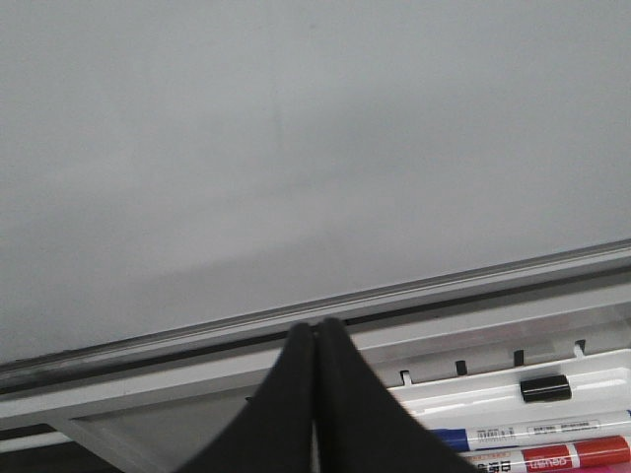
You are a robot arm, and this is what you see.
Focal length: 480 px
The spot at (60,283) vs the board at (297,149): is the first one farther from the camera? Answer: Yes
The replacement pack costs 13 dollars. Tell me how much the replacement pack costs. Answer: The replacement pack costs 13 dollars.
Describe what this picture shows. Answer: A blank whitish board with a metallic-looking frame fills most of the view, with a white tray of markers below it and a dark, blurry shape in front.
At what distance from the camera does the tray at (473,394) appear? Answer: 35.1 cm
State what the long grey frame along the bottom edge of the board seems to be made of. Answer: It seems to be made of metal.
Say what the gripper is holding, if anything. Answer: Nothing that can be seen.
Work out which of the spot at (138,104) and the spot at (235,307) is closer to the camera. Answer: The spot at (138,104)
